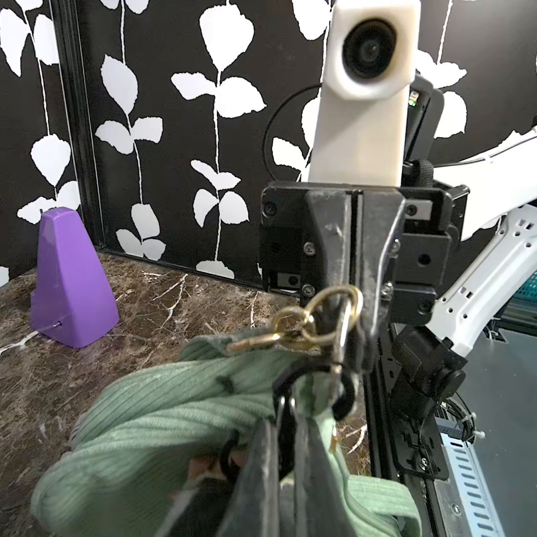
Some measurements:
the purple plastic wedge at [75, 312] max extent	18.3 centimetres
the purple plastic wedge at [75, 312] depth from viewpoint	46.7 centimetres
